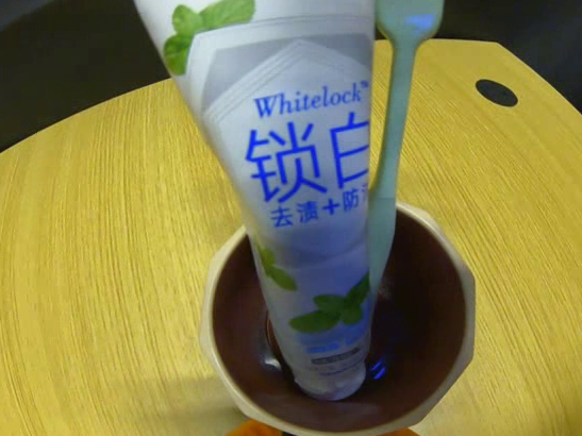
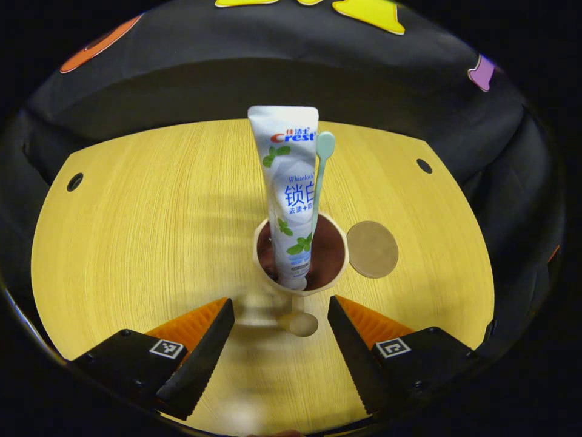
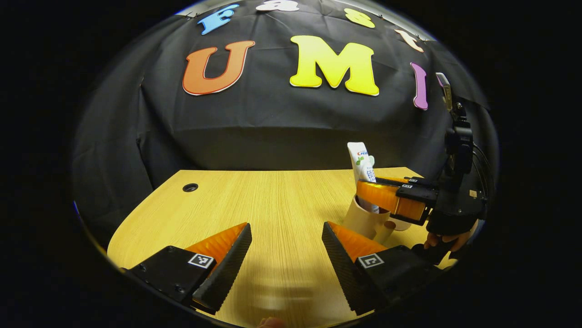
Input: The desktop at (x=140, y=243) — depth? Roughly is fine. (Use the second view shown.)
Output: 23 cm
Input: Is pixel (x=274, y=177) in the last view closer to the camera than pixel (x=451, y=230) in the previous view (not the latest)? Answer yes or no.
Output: no
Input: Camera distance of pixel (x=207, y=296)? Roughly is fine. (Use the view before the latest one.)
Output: 21 cm
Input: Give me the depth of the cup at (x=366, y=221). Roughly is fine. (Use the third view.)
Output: 19 cm
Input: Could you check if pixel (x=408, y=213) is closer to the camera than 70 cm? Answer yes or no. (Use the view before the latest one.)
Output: yes
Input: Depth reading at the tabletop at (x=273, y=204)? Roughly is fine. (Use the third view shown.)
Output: 37 cm
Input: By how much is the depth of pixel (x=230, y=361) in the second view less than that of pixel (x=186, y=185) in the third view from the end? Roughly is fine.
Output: 12 cm
